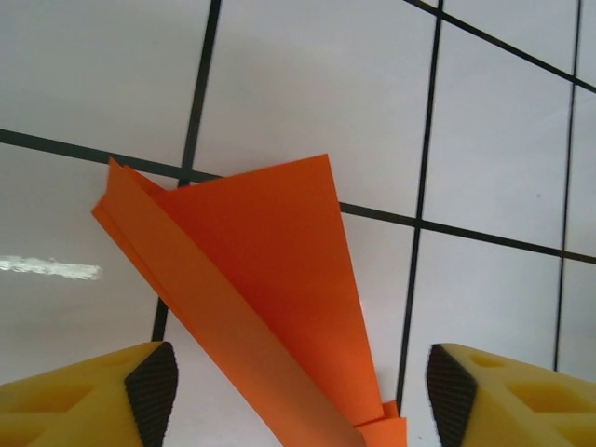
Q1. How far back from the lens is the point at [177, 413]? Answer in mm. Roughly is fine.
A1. ~121 mm

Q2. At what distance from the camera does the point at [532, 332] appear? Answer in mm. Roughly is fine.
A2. ~187 mm

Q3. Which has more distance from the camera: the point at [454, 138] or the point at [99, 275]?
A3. The point at [454, 138]

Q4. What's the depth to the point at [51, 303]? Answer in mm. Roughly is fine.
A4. ~109 mm

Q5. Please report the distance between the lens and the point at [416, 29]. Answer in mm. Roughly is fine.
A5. ~166 mm

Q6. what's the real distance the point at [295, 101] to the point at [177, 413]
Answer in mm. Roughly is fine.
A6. ~118 mm

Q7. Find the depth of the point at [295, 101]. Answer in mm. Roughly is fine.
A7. ~142 mm

